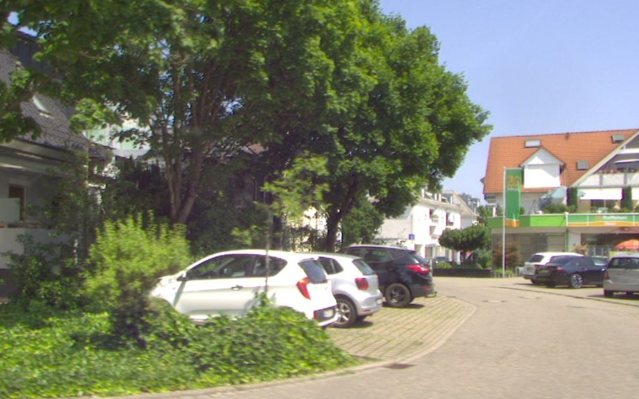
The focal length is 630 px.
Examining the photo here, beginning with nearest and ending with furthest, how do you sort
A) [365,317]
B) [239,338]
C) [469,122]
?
[239,338]
[365,317]
[469,122]

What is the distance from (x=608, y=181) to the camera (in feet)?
167

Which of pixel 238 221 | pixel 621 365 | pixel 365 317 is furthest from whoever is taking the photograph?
pixel 238 221

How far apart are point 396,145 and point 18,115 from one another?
1174cm

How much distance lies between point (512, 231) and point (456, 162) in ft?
72.6

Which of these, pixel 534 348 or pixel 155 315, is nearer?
pixel 155 315

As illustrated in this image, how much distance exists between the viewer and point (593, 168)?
51192 mm

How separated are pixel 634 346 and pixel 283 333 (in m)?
6.69

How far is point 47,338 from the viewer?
25.1 feet

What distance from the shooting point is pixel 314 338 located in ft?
26.9

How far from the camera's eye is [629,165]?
53.0m

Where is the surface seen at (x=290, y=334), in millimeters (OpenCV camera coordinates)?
(-375, 1656, 7886)

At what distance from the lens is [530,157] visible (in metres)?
52.8

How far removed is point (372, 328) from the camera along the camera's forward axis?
42.0ft

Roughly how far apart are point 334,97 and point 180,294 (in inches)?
254

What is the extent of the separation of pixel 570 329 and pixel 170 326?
908 centimetres

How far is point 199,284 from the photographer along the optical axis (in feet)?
35.0

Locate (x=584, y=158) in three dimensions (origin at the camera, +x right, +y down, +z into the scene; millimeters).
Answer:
(21707, -3212, 54999)

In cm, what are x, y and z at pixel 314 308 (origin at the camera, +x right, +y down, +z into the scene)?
(-10, 170, 1016)

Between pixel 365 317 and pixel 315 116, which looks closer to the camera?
pixel 365 317

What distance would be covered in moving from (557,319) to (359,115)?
7718 millimetres

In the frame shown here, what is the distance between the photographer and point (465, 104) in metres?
25.4

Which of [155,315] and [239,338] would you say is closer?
[239,338]
